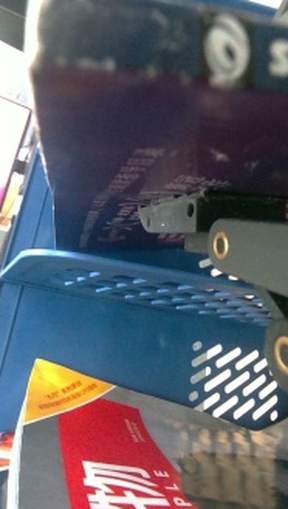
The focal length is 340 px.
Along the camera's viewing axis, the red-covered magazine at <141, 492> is 0.122 m out.
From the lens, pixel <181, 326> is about 0.239 m away.
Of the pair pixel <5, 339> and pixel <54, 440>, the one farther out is pixel <5, 339>.
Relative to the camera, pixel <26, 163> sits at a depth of 1.791 m.
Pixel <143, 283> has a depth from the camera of 0.152 m.
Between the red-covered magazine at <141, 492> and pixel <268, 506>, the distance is 0.049 m.
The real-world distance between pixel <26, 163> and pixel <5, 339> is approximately 1.785 m.
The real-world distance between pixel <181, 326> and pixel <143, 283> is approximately 0.099 m.
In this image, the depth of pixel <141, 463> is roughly 0.144 m.
